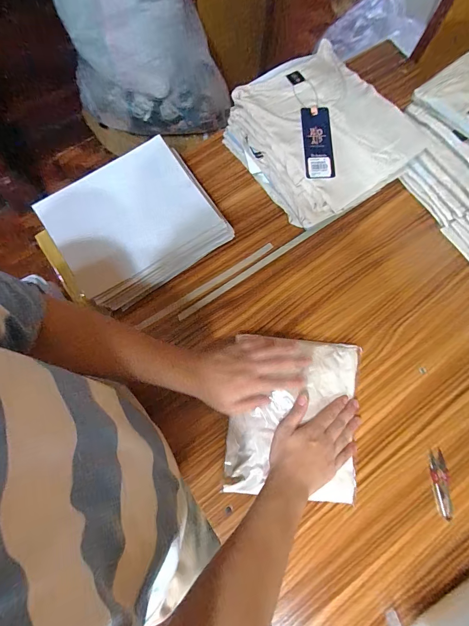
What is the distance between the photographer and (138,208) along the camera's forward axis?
0.542 meters

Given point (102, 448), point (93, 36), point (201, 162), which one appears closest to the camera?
point (102, 448)

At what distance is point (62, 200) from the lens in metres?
0.531

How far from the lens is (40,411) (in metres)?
0.231

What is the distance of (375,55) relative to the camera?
69.2 centimetres

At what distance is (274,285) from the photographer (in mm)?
578

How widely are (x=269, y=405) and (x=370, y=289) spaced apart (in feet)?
0.953

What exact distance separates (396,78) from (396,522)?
2.945 feet

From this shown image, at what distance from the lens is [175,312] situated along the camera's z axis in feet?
1.839

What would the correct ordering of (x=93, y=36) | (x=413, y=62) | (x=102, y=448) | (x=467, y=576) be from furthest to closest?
(x=93, y=36)
(x=413, y=62)
(x=467, y=576)
(x=102, y=448)

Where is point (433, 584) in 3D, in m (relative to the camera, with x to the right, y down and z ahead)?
(0.302, 0.410, 0.467)

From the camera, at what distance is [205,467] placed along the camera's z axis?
505mm

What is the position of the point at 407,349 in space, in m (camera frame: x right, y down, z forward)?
(0.311, 0.066, 0.555)

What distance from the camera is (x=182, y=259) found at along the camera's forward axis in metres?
0.535

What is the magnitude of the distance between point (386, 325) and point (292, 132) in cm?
36.9

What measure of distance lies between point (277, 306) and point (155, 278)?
225 millimetres

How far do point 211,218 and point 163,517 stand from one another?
44.1 centimetres

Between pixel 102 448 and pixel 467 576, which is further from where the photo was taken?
pixel 467 576

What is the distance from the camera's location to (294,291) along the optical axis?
576 millimetres

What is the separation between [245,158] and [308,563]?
0.718 m

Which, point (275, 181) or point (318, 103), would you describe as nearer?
point (318, 103)

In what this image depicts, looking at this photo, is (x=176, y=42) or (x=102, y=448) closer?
(x=102, y=448)

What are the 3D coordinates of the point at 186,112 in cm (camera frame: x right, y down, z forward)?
(-18.2, -76.2, 117.2)
